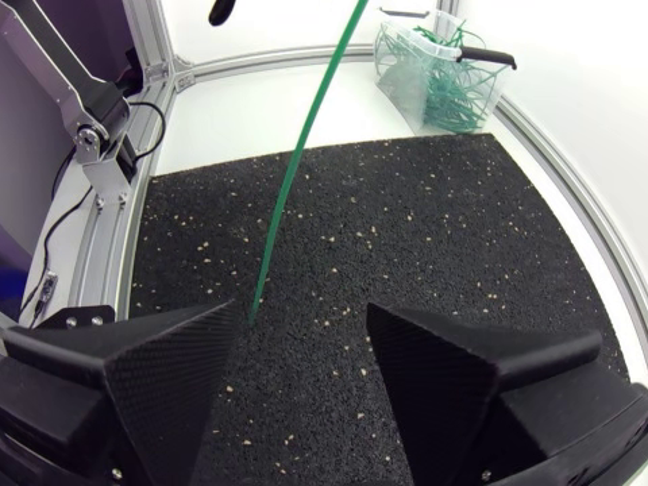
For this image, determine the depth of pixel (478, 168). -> Roughly 425 mm
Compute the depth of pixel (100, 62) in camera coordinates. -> Roughly 1653 mm
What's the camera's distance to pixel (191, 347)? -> Roughly 76 mm
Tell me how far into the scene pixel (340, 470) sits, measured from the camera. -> Roughly 211 mm
